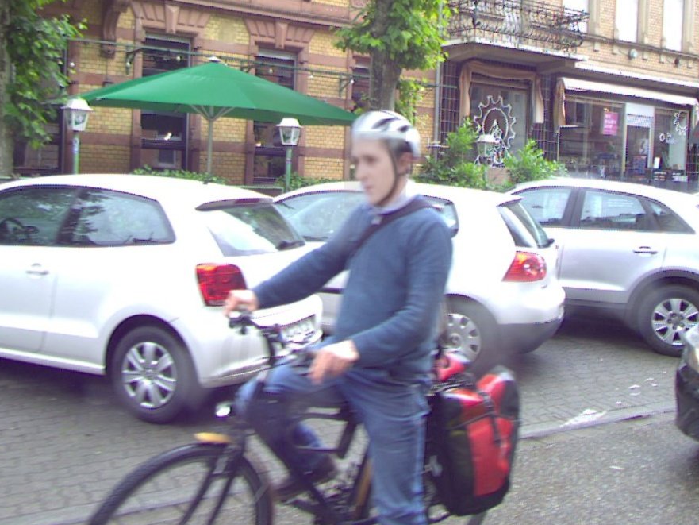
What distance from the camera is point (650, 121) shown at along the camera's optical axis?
25599mm

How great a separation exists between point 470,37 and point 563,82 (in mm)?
4187

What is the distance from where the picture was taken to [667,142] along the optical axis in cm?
2405

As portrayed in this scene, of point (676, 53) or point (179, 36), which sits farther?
point (676, 53)

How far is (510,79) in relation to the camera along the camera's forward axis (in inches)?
756

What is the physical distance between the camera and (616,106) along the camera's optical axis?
22019 millimetres

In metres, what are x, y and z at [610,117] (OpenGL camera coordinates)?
(7.17, 3.87, -21.92)

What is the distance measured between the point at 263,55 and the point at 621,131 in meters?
12.5

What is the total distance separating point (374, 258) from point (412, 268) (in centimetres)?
14

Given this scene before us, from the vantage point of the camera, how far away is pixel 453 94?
18.2 m

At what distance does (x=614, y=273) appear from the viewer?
801cm

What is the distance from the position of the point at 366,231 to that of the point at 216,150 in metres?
12.8

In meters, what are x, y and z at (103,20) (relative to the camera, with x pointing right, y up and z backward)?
(-4.36, 4.11, -13.30)

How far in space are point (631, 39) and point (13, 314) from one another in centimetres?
2044

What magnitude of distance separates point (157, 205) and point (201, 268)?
0.48 m

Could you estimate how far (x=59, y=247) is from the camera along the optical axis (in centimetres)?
494

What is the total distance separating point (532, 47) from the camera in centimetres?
1818

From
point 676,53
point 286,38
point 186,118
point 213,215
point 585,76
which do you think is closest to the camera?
point 213,215

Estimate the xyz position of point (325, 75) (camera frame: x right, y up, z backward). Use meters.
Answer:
(-0.50, 3.79, -16.22)

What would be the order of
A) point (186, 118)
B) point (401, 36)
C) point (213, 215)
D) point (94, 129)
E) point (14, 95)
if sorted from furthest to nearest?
point (186, 118) → point (94, 129) → point (401, 36) → point (14, 95) → point (213, 215)

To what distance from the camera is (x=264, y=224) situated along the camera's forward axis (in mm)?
5723

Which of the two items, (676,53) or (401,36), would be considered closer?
(401,36)

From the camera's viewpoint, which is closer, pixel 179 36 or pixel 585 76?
pixel 179 36
